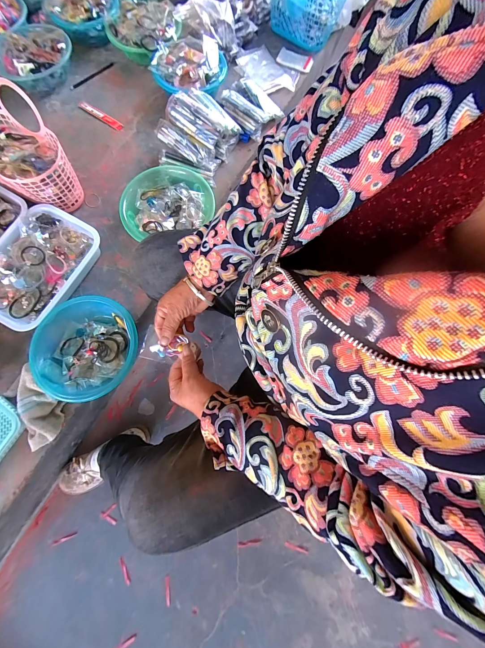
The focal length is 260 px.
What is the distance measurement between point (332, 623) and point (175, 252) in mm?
958

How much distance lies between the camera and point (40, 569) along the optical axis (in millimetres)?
697

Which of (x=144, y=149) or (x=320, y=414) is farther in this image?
(x=144, y=149)

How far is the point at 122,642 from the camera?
2.238 feet

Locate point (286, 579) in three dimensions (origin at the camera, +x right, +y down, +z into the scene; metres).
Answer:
(0.105, 0.626, 0.724)

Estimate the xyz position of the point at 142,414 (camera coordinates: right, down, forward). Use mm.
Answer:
(-295, 255, 780)

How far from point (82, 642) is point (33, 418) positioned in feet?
1.827

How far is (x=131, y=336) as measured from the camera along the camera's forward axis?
60.8 cm

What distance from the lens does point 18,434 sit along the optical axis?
57.0cm

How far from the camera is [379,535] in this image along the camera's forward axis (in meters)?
0.229

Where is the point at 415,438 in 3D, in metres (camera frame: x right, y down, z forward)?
(0.104, 0.067, 0.172)

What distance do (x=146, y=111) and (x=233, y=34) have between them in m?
0.404

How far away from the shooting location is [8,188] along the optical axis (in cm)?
61.8

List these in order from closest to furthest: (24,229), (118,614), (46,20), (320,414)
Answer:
(320,414) < (24,229) < (118,614) < (46,20)

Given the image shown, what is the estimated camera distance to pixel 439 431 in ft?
0.533

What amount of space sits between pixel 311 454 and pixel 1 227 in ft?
2.723

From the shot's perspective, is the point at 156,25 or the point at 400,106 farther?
the point at 156,25

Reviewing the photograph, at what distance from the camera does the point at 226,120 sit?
0.680 meters

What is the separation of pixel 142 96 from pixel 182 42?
0.671 ft

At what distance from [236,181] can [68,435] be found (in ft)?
2.702

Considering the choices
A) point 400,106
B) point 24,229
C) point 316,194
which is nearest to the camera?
point 400,106

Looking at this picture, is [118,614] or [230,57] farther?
[230,57]

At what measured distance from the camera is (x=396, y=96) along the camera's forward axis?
0.380 ft
